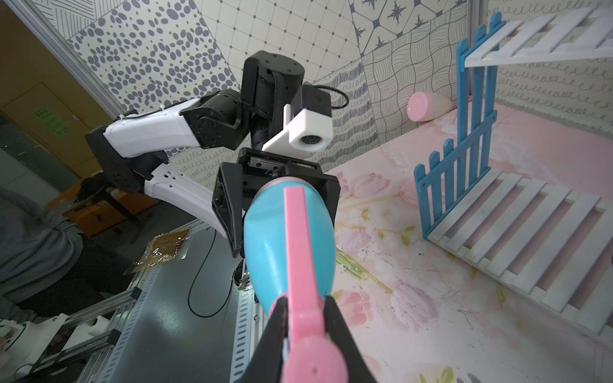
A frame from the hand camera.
Prompt: Say whether the point at (438, 96) is located less than 10 inches from the camera that shot this. Return JSON.
Response: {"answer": false}

Prompt: How far away does the point at (332, 78) sit from the point where this was shot? [inches] Roughly is fine. Return JSON.
Response: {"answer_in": 25}

Prompt: From the camera, how far is the point at (318, 90)? [inches] Roughly is fine. Return JSON.
Response: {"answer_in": 7}

Prompt: Which of these is closer to the viewer: the point at (245, 14) or the point at (338, 300)? Return JSON.
Response: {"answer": "point at (338, 300)"}

Prompt: What's the depth to the point at (514, 127)? [inches] Roughly is fine. Return JSON.
Response: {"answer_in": 21}

Prompt: How far into the scene is the point at (430, 24), counting from the camera? [inches] Roughly is fine. Return JSON.
Response: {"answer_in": 24}

